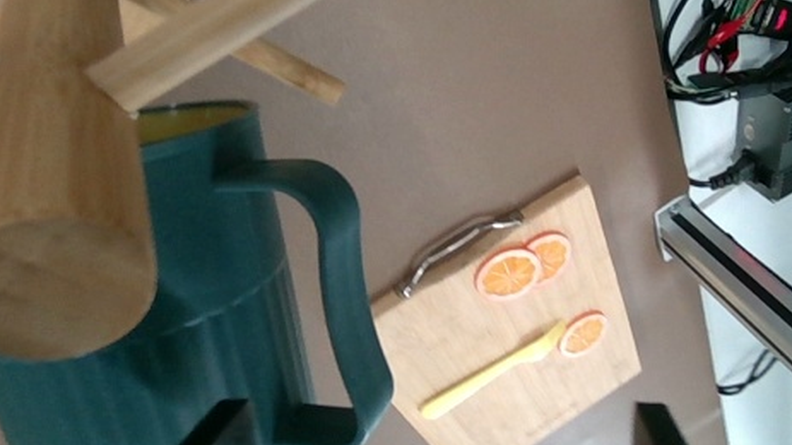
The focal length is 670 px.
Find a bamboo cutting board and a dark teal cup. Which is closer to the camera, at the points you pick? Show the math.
Bamboo cutting board: at (447, 331), depth ≈ 56.8 cm
Dark teal cup: at (93, 420), depth ≈ 14.6 cm
Depths: 14.6 < 56.8
Answer: dark teal cup
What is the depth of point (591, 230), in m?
0.583
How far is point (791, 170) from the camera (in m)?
0.616
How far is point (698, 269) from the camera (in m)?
0.608
